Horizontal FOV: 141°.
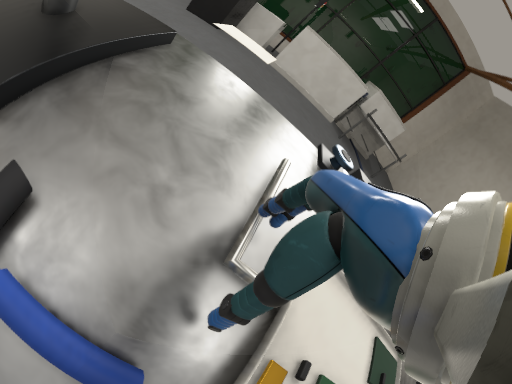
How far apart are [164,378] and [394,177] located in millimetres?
8877

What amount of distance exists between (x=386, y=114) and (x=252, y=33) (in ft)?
12.928

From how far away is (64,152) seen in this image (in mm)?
125

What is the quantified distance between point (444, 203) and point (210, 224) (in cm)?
714.5

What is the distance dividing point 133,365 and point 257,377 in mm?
97

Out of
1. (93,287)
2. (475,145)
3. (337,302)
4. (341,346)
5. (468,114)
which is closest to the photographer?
(93,287)

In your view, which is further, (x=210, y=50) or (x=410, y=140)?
(x=410, y=140)

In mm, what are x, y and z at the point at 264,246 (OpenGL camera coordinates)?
(9, -60, -225)

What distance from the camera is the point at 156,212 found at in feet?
0.541

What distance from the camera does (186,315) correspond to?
5.37 inches

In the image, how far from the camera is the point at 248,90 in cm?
40.8

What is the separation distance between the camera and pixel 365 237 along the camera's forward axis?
6.1 centimetres

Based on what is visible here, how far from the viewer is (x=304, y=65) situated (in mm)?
3863

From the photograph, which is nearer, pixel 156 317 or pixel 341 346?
pixel 156 317

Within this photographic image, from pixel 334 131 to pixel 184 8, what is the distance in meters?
4.440

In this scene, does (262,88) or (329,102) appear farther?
(329,102)

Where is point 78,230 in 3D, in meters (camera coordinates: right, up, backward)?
(-0.131, -0.029, -0.113)

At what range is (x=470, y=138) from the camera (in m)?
4.308

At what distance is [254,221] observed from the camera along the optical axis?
213 mm

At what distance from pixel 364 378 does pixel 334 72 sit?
4.850 m

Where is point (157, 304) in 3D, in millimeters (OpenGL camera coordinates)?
(-73, -84, -127)

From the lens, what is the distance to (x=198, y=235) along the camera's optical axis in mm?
181

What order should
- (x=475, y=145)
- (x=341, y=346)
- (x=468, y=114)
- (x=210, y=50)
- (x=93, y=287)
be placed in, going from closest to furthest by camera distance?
(x=93, y=287) → (x=341, y=346) → (x=210, y=50) → (x=475, y=145) → (x=468, y=114)
